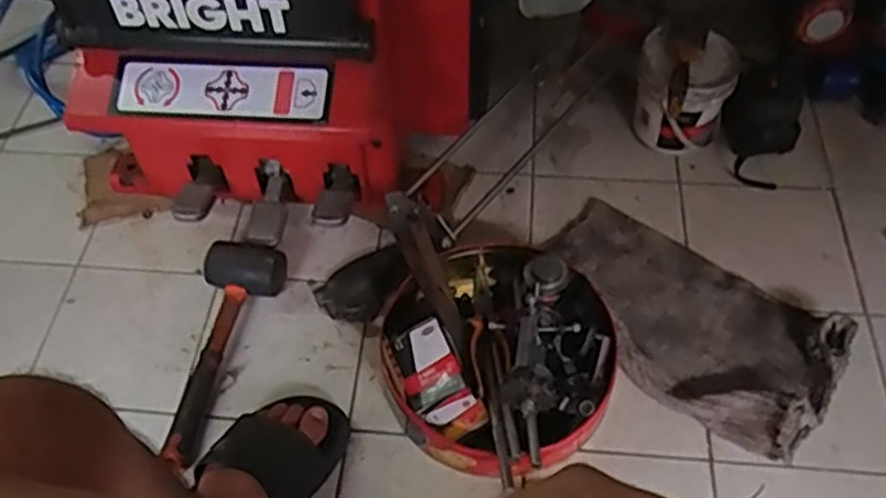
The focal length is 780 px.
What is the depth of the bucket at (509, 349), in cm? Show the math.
Edge pixels: (503, 244), (504, 488)
Real span ~ 27.1 cm
Span in the image = sqrt((504 - 503)**2 + (488 - 244)**2) = 244 px
Distance from the camera = focal length * real span / span in the image = 780 * 27.1 / 244 = 86.6 cm
